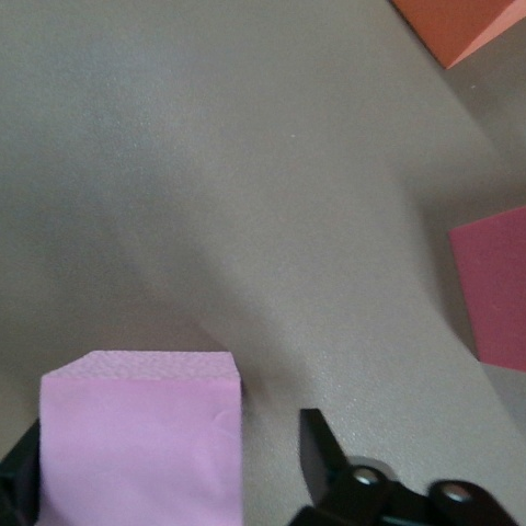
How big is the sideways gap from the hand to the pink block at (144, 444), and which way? For the pink block at (144, 444): 0.3 inches left.
